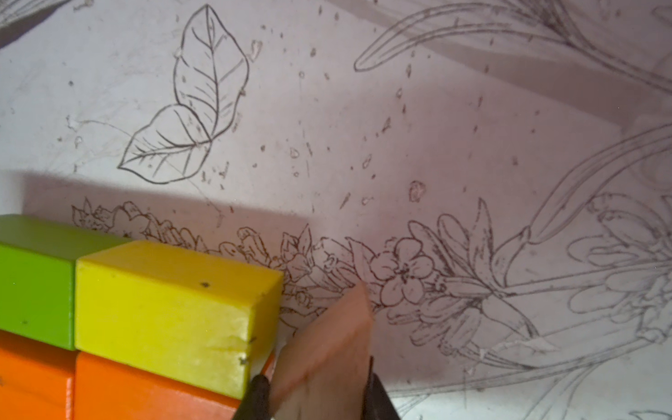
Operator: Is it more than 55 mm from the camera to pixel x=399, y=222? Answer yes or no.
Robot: Yes.
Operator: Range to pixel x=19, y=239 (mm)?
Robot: About 98 mm.
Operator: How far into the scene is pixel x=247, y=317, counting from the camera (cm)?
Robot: Pixel x=247, y=317 sits about 8.5 cm away.
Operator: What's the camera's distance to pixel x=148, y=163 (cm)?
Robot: It's about 11.5 cm away.
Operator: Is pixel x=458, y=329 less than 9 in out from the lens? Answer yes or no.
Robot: Yes.
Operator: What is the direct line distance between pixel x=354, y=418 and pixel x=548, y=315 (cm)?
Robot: Looks like 7.1 cm.
